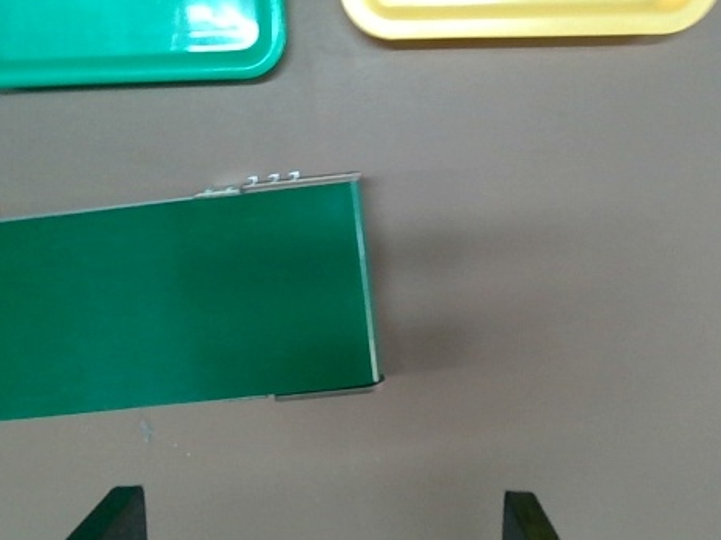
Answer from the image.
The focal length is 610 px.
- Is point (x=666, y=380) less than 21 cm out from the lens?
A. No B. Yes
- A. No
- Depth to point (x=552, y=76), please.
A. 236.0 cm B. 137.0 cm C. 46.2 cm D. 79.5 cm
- C. 46.2 cm
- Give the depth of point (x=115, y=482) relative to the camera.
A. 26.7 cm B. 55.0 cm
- B. 55.0 cm
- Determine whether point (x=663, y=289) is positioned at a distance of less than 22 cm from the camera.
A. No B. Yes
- A. No
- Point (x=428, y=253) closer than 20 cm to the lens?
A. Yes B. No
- B. No
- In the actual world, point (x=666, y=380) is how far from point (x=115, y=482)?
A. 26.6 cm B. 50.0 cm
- B. 50.0 cm
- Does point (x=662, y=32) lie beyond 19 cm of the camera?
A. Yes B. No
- A. Yes
